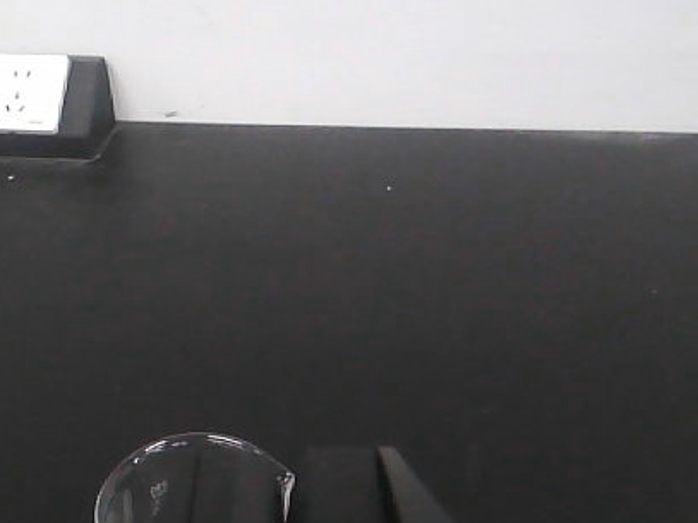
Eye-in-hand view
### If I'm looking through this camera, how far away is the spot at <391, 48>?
That's 82.0 centimetres.

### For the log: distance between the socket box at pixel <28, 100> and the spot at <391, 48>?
Around 35.0 centimetres, point to point.

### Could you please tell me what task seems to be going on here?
Possibly handling labware

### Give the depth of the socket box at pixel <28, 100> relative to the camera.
The socket box at pixel <28, 100> sits about 79.7 centimetres away.

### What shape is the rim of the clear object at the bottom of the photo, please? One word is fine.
Round

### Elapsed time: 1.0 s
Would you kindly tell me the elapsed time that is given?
1.0 s

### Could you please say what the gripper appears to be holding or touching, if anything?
Possibly a clear glass container

